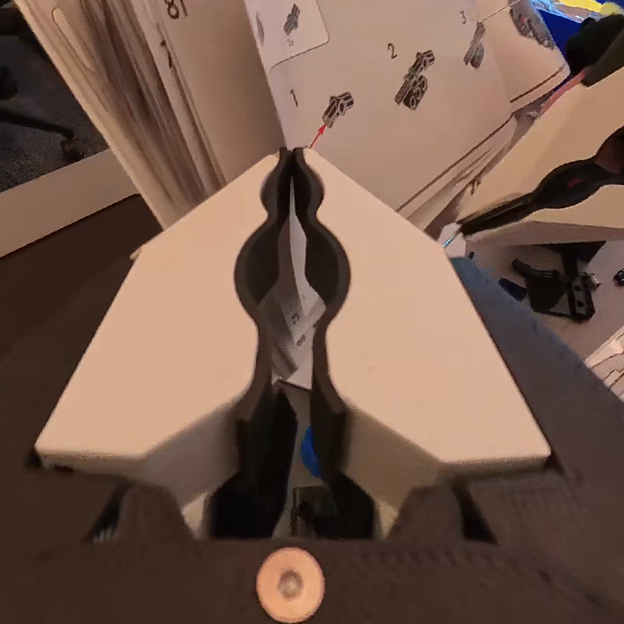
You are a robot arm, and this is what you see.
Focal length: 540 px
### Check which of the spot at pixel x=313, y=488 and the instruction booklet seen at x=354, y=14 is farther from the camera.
the spot at pixel x=313, y=488

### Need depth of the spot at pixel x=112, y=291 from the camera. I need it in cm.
8.8 cm

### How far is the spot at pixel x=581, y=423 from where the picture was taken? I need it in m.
0.073 m

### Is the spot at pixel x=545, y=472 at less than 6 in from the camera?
yes

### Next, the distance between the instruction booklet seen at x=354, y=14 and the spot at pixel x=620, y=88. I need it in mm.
96 mm

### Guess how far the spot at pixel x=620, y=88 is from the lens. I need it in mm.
177 mm

